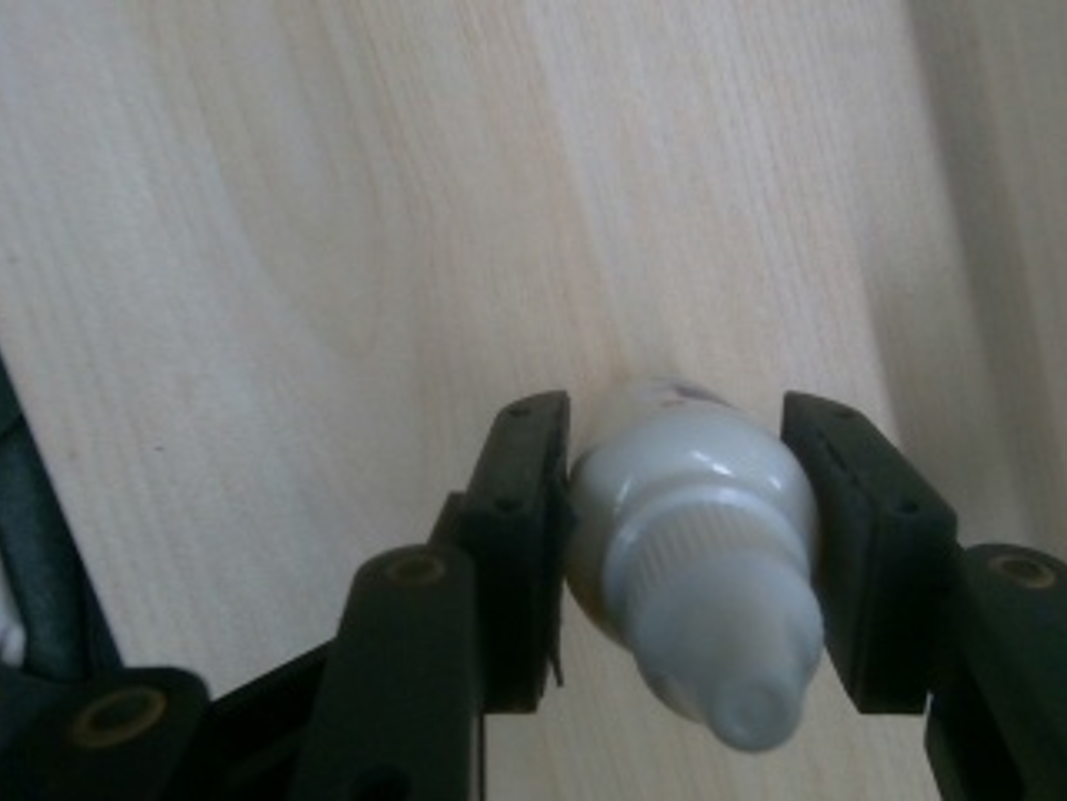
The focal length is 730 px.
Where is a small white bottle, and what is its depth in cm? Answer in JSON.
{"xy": [691, 542], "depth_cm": 7.2}
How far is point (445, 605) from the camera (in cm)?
6.4
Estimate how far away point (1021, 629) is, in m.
0.060
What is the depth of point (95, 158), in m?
0.129
